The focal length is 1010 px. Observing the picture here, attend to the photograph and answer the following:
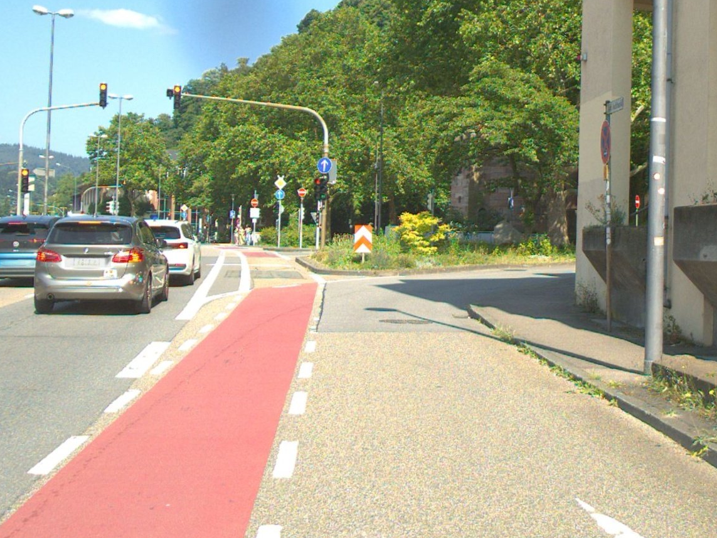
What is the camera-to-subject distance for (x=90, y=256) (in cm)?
1630

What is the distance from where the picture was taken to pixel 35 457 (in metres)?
6.70

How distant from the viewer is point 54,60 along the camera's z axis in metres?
45.0

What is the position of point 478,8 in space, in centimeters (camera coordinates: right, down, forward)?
(575, -1192, 4801)

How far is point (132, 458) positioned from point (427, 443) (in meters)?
2.00

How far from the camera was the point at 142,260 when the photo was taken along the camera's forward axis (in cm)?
1654

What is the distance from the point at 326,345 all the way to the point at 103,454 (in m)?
5.93

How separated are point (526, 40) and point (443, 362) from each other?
3598cm

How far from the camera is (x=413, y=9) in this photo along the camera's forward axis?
5116 centimetres

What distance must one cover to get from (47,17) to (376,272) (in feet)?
79.2

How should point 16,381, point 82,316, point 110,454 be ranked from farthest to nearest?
point 82,316 → point 16,381 → point 110,454

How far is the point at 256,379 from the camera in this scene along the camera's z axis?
9.94 meters

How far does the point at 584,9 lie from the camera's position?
17.3 meters

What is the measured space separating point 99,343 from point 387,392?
4888 millimetres

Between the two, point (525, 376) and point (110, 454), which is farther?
point (525, 376)

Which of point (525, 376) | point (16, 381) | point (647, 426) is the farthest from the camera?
point (525, 376)

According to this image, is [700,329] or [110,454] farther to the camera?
[700,329]

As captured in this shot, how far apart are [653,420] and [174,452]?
3.75m

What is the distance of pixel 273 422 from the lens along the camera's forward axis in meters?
7.83

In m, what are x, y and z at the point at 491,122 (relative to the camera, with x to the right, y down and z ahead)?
(4.39, -4.63, 33.14)

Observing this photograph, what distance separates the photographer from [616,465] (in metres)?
6.56

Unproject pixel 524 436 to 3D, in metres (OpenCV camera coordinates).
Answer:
(1.20, 1.16, 7.33)

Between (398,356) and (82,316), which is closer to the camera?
(398,356)
